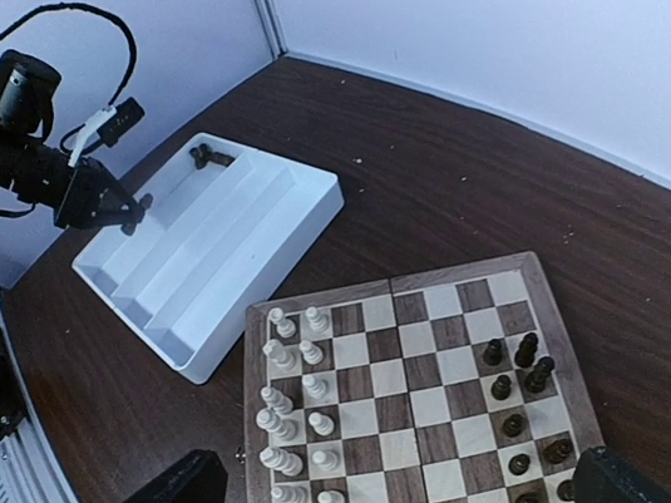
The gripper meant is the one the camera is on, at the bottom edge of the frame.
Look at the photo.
### How far ahead of your fingertips is the dark pawn located at (526,356), counting only the way the gripper faces? Reply in plain English.
Only counting the approach direction, the dark pawn located at (526,356) is forward of the fingertip plane by 0.196 m.

### Tell me how much farther the gripper must advance to line up with the smooth white plastic tray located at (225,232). Reply in plain English.
In the pointing direction, the distance still to close between the jaws and the smooth white plastic tray is 0.362 m.

### Is the board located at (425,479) less than 0.1 m from where the fingers end?
nope

### If the gripper were to line up with the smooth white plastic tray, would it shift left or right? Reply in plain English.
Horizontally, the smooth white plastic tray is offset from the gripper to the left.

